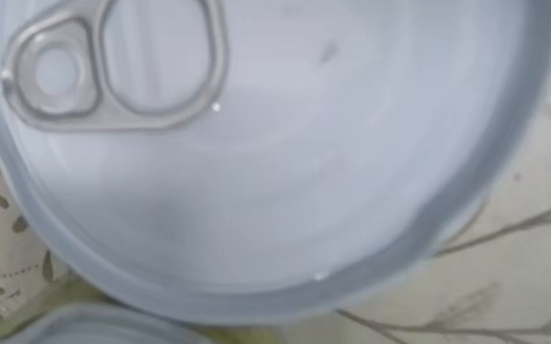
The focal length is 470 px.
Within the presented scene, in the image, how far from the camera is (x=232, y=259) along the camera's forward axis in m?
0.067

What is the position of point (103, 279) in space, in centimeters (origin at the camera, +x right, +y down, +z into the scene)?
(-2.5, 1.5, 6.4)

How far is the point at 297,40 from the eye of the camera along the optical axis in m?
0.067

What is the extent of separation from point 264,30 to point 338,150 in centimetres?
1.8

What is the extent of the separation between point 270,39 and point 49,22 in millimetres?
31

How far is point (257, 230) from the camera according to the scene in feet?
0.219

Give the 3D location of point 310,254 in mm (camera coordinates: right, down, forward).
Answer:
(4, 11, 68)

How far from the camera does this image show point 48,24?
62 millimetres

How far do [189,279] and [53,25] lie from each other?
0.040 m

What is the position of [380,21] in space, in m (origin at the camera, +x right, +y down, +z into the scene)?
(0.012, -0.018, 0.068)

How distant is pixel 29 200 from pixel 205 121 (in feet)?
0.092

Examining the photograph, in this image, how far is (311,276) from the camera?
6.8 centimetres

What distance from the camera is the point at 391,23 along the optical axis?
2.67 inches

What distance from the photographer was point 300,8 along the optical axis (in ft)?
0.218

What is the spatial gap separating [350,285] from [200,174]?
0.024 m

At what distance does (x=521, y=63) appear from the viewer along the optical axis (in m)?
0.069

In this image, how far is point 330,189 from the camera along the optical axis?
0.068 metres

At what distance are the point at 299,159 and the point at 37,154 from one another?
3.7 cm
